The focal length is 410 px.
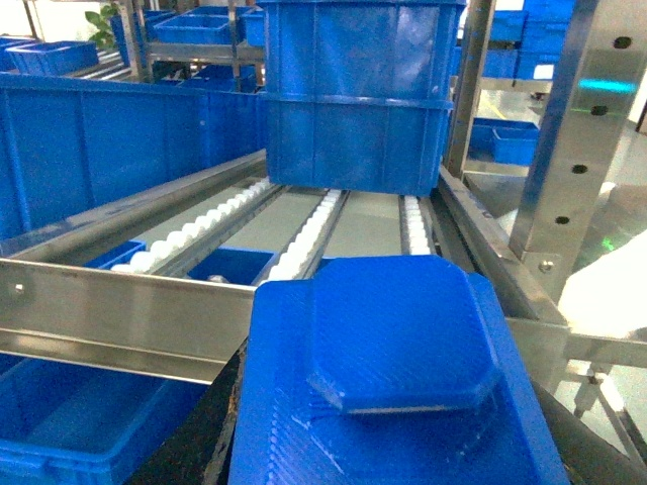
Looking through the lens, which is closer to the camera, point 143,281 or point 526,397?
point 526,397

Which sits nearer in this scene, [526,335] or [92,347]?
[526,335]

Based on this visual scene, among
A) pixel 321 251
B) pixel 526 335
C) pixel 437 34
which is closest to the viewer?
pixel 526 335

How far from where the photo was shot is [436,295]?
0.227 ft

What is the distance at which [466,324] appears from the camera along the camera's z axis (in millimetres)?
65

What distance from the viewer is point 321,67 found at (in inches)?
27.98

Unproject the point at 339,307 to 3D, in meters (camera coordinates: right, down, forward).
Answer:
(0.001, 0.009, 0.067)

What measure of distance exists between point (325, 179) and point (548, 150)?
1.552 ft

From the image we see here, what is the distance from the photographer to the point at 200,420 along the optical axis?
2.57 inches

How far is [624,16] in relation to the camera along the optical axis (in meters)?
0.299

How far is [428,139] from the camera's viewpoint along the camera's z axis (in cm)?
72.2

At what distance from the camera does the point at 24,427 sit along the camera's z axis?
80.9cm

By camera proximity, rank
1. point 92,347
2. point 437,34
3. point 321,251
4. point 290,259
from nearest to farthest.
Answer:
point 92,347
point 290,259
point 321,251
point 437,34

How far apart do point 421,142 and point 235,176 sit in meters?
0.384

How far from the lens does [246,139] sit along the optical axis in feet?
3.363

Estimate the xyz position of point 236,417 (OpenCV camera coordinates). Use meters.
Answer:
(-0.015, 0.026, 0.064)

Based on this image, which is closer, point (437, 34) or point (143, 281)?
point (143, 281)

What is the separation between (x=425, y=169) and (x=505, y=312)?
1.426 ft

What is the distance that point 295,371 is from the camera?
0.067 meters

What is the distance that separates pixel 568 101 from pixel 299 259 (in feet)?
0.968

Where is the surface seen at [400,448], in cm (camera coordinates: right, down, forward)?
(1.0, 2.9, 6.0)

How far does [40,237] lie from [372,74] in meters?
0.550

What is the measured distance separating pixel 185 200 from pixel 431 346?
660 millimetres
